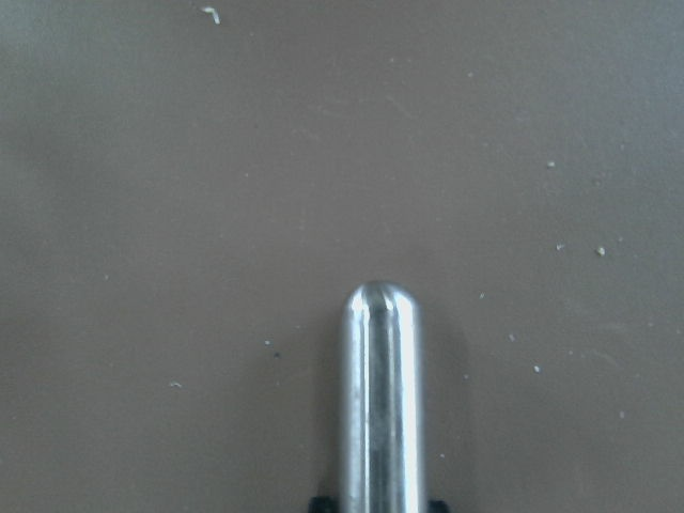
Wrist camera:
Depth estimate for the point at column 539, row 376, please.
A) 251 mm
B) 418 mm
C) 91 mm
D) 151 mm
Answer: D) 151 mm
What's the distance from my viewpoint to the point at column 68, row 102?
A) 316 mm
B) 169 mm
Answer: B) 169 mm
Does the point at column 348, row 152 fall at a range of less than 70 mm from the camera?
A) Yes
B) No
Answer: B) No
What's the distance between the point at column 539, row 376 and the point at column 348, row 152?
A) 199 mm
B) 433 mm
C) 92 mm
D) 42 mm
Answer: C) 92 mm
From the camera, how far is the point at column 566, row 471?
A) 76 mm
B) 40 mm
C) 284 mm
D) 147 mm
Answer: D) 147 mm
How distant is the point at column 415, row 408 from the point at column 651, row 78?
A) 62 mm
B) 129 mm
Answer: B) 129 mm
